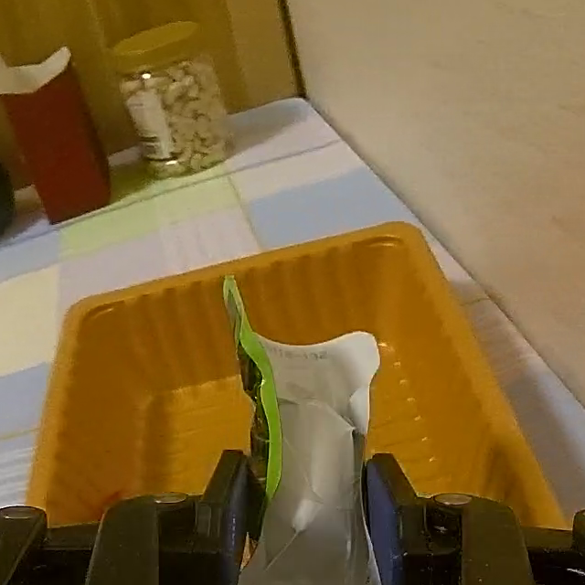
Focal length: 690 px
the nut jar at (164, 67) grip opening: 90 mm
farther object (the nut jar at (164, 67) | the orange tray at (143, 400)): The nut jar
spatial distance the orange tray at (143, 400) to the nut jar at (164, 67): 349 mm
